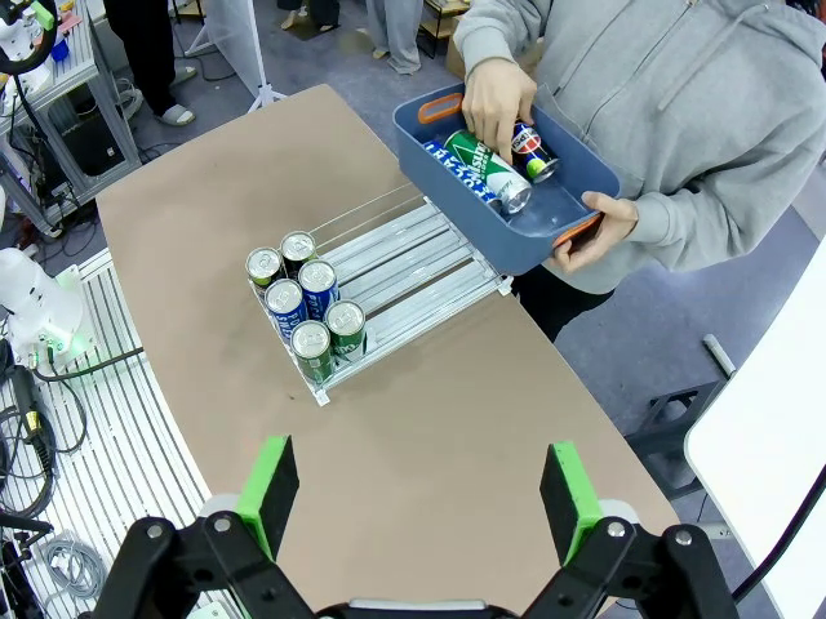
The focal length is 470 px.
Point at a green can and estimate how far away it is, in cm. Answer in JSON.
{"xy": [345, 321], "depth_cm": 60.3}
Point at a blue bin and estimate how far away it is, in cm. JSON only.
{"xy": [514, 245], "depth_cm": 54.3}
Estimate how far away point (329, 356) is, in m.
0.627
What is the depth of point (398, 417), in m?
0.700
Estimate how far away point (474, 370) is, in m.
0.739
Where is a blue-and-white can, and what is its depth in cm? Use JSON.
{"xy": [316, 276], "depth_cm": 62.6}
